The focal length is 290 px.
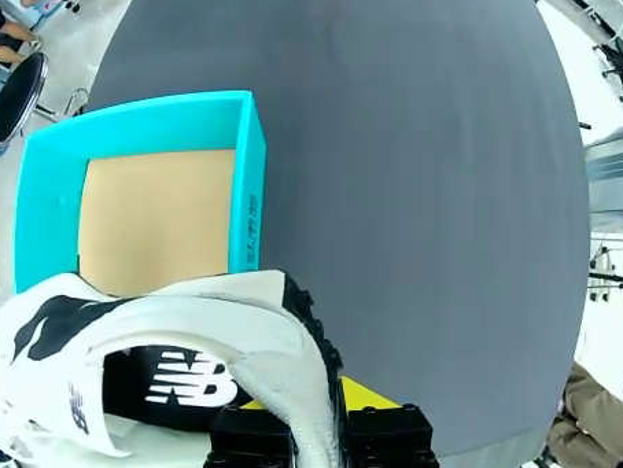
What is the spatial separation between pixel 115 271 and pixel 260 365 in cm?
36.7

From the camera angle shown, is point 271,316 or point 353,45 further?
point 353,45

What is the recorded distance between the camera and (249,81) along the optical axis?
368 mm

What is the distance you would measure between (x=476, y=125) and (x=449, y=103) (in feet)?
0.187

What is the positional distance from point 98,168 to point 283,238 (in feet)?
1.005

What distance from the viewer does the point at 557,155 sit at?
404 millimetres

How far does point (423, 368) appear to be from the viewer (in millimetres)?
368

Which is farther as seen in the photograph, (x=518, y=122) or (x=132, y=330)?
(x=518, y=122)

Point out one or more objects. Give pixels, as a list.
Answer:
- black-white shoe (174, 346)

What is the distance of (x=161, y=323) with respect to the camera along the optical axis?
3.40 inches

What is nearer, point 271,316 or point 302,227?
point 271,316

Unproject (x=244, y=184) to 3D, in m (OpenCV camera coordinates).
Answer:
(-0.056, -0.043, 0.240)

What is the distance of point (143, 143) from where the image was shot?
1.026 feet

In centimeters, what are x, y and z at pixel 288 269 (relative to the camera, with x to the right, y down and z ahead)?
(-2.8, 4.4, 36.1)

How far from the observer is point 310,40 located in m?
0.377

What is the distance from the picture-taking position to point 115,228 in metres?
0.342

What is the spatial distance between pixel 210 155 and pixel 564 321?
0.689 m

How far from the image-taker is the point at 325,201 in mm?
368
